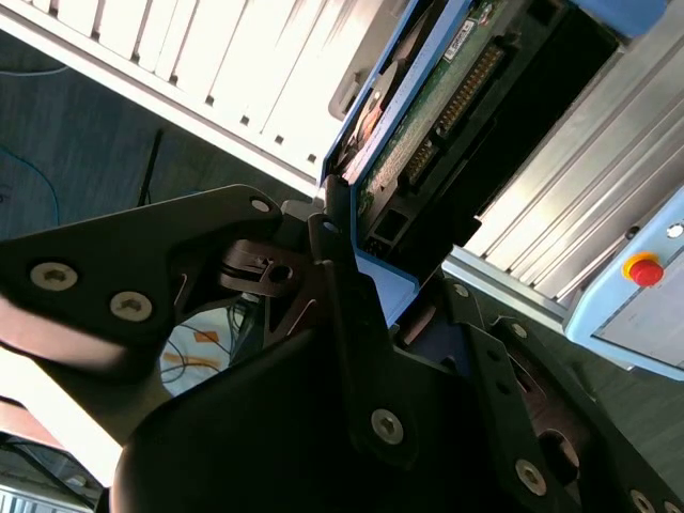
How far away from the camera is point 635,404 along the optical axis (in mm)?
1838

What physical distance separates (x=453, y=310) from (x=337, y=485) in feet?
0.217

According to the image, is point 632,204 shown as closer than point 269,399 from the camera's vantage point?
No

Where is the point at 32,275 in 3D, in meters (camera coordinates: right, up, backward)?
(-0.049, -0.003, -0.067)

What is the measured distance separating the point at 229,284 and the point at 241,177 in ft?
4.346

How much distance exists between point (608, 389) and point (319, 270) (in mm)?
2128

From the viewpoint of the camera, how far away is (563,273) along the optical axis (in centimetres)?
52.3

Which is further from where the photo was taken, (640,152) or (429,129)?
(640,152)

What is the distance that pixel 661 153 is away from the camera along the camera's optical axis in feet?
1.439

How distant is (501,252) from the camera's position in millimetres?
511

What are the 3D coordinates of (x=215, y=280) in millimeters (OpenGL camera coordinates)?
(-32, -7, -107)

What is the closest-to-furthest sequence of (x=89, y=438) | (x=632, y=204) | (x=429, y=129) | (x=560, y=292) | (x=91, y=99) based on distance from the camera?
(x=89, y=438) < (x=429, y=129) < (x=632, y=204) < (x=560, y=292) < (x=91, y=99)

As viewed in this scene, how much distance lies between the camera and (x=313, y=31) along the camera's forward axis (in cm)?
39.5

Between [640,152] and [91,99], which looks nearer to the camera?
[640,152]

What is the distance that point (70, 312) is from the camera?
0.064 metres

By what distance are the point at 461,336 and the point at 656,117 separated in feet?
1.495

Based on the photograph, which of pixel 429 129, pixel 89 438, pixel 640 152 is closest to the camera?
pixel 89 438

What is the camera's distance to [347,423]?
0.219 feet

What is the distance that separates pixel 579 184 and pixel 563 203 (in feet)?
0.085

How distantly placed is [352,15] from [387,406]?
39.8 centimetres

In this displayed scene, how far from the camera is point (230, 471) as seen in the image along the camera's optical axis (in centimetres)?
5.7

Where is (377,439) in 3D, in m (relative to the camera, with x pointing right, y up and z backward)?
(0.006, -0.029, -0.065)

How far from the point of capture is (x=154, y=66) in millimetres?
419
